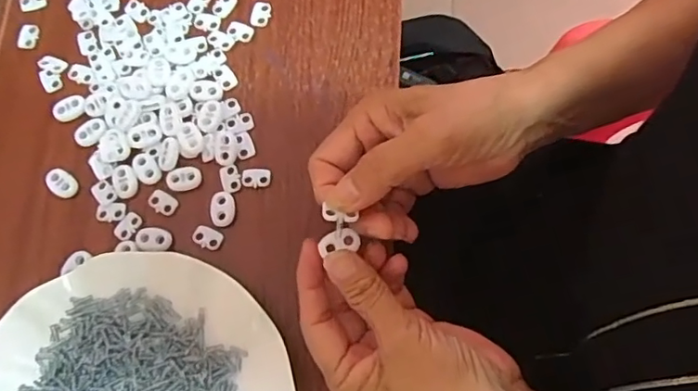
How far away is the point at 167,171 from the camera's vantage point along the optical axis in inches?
14.50

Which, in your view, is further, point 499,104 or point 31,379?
point 31,379

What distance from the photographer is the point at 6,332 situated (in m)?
0.326

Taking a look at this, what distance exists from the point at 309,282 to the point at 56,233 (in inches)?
7.40

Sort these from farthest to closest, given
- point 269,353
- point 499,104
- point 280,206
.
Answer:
point 280,206
point 269,353
point 499,104

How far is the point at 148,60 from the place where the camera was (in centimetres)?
38.6

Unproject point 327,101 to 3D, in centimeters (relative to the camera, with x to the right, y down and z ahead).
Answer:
(-1.5, -6.5, 38.3)

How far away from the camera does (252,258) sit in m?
0.356

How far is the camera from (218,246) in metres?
0.358

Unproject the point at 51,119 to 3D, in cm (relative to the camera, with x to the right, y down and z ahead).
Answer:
(-20.5, -5.2, 38.3)

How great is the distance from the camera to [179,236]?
35.9cm

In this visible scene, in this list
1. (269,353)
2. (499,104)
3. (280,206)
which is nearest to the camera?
(499,104)

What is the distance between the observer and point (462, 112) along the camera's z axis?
277mm

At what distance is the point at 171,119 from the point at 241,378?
17.3 cm

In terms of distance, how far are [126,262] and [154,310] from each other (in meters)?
0.034

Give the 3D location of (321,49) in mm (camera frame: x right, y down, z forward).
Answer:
(-19, -103, 394)

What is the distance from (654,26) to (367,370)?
0.850 ft

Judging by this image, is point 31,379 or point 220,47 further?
point 220,47

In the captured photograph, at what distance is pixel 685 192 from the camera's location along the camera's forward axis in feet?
1.264

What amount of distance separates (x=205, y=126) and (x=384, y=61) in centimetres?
13.0

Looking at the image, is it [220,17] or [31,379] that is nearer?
[31,379]

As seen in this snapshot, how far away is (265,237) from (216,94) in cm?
10.6

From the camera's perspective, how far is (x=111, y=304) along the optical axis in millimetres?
336
